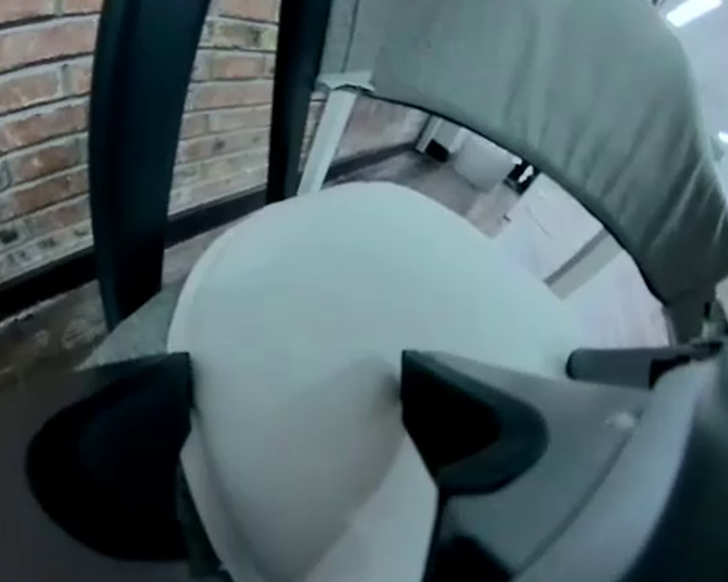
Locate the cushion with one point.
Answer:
[344, 314]

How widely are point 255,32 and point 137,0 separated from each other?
47.8 cm

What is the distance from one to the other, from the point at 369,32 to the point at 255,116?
0.46 m

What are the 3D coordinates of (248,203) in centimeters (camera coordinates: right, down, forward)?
(-32.4, -24.2, 68.0)

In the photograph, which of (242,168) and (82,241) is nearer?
(82,241)

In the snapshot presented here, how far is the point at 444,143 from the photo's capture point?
62.54 inches

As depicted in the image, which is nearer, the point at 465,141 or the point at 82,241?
the point at 82,241

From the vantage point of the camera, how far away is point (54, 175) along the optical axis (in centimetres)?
21.1

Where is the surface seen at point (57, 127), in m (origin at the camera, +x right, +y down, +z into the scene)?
(-0.416, -0.205, 0.168)

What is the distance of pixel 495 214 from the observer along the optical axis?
155.3 cm

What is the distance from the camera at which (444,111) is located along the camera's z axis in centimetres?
23.2

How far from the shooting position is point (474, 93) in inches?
8.71

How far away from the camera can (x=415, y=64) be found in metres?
0.18

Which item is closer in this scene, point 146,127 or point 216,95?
point 146,127

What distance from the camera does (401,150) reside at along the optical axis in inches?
55.75

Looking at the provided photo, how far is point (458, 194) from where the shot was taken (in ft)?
4.78

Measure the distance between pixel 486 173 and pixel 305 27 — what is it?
185.4cm

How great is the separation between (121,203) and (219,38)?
0.44m
